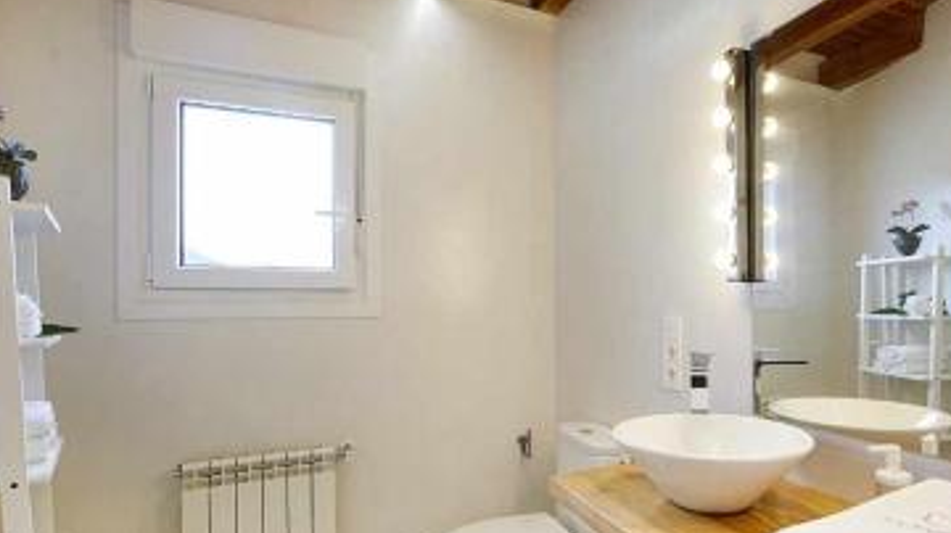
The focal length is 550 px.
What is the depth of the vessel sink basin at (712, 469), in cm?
102.9
